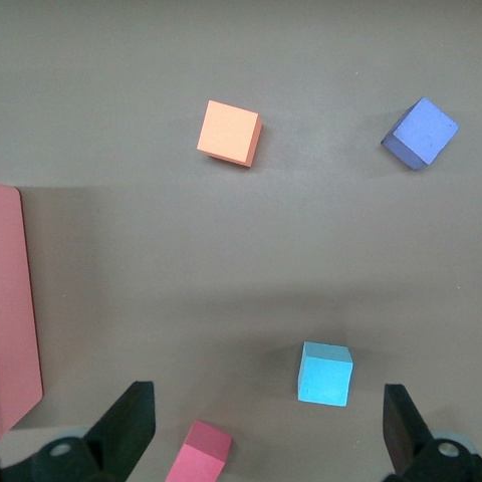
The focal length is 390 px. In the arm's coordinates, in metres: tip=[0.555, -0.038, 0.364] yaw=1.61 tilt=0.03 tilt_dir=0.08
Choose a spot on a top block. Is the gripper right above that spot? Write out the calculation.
Top block: pixel (425, 130)
Going straight down, the gripper lands at: (287, 260)
Error right in the picture ≈ 0.167 m
Error up in the picture ≈ 0.160 m
Picture right, in the arm's axes = (cos(yaw), sin(yaw)) = (cos(1.61), sin(1.61)) = (-0.039, 0.999)
Picture up, in the arm's axes = (-sin(yaw), cos(yaw)) = (-0.999, -0.039)
Move = error right * picture right + error up * picture up = 0.167 * (-0.039, 0.999) + 0.160 * (-0.999, -0.039) = (-0.166, 0.161) m
New position = tip + move = (0.555, -0.038) + (-0.166, 0.161) = (0.389, 0.123) m
Length of the move = sqrt((-0.166)^2 + 0.161^2) = 0.231 m
Lined up (within 0.02 m)? 0.231 >= 0.02, so no
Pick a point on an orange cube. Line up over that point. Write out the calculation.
Orange cube: pixel (230, 130)
Going straight down, the gripper lands at: (287, 260)
Error right in the picture ≈ -0.062 m
Error up in the picture ≈ 0.164 m
Picture right, in the arm's axes = (cos(yaw), sin(yaw)) = (cos(1.61), sin(1.61)) = (-0.039, 0.999)
Picture up, in the arm's axes = (-sin(yaw), cos(yaw)) = (-0.999, -0.039)
Move = error right * picture right + error up * picture up = -0.062 * (-0.039, 0.999) + 0.164 * (-0.999, -0.039) = (-0.161, -0.068) m
New position = tip + move = (0.555, -0.038) + (-0.161, -0.068) = (0.394, -0.106) m
Length of the move = sqrt((-0.161)^2 + (-0.068)^2) = 0.175 m
Lined up before the move (within 0.02 m)? 0.175 >= 0.02, so no
